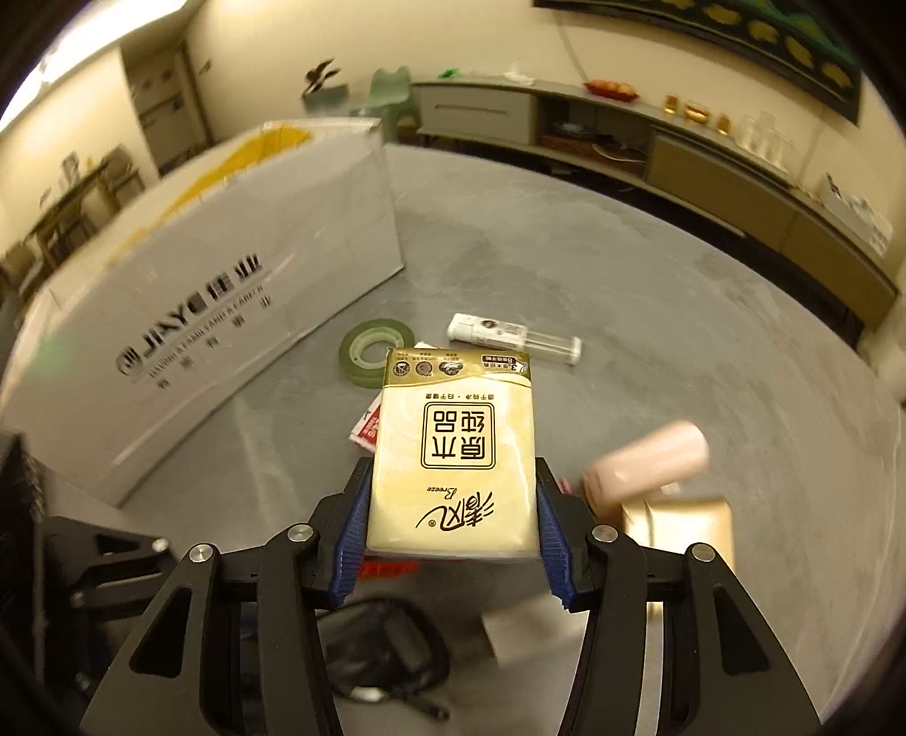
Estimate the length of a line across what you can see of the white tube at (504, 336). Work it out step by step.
Physical size: about 8.2 cm
Edge pixels: (448, 325), (581, 352)
Size in the image = sqrt((581 - 448)^2 + (352 - 325)^2) = 136 px
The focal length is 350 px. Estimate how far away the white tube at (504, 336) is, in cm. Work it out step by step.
Distance = focal length * physical size / size in the image = 350 * 8.2 / 136 = 21.1 cm
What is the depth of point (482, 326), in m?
0.21
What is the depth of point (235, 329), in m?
0.18
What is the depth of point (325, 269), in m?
0.21
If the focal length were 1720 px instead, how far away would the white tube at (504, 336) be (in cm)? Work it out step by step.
Distance = focal length * physical size / size in the image = 1720 * 8.2 / 136 = 103.7 cm
